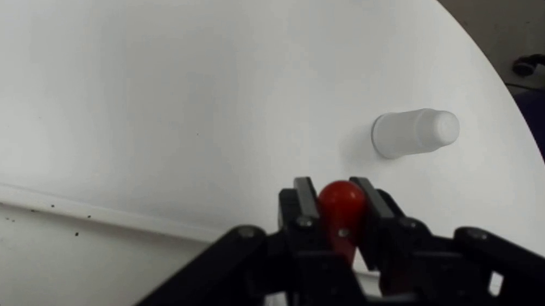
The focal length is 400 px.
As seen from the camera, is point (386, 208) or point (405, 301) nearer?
point (405, 301)

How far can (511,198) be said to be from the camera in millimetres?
447

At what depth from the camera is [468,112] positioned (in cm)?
43.5

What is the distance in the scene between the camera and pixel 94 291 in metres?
0.300

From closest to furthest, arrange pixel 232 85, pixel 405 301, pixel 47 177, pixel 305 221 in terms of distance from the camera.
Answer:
1. pixel 405 301
2. pixel 305 221
3. pixel 47 177
4. pixel 232 85

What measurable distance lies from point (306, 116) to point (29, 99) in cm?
22.9

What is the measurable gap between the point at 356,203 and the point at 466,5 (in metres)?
1.548

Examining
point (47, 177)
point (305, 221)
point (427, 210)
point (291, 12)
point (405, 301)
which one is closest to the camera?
point (405, 301)

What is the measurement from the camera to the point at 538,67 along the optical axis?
1.511 meters

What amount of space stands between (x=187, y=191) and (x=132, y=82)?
0.101 m

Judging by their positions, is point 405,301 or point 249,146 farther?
point 249,146

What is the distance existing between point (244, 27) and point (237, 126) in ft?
0.293

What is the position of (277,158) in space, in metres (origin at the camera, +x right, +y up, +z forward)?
(0.004, -0.005, 0.359)

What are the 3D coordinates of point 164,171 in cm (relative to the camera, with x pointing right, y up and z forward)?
(-9.0, -1.5, 32.6)

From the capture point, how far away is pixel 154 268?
31.5 cm

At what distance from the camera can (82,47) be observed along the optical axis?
31.2 cm

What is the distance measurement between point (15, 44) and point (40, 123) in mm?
63

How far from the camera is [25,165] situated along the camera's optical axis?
0.293 m

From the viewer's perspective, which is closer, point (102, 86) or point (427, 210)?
point (102, 86)

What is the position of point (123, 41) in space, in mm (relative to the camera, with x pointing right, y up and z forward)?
(-122, 91, 322)

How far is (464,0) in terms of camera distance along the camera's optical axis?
144.6cm

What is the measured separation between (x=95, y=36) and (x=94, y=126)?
73 millimetres

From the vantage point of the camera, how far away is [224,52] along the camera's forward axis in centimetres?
34.9
